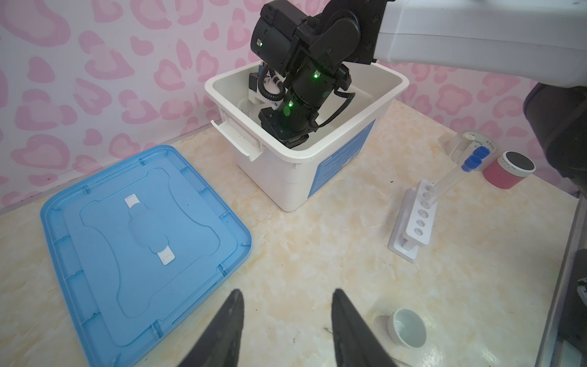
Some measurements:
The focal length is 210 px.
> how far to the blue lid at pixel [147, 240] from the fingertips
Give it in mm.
That's about 351 millimetres.
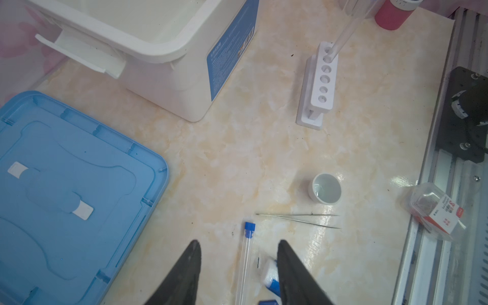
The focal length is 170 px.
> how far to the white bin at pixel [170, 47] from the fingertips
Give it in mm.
That's about 160 millimetres.
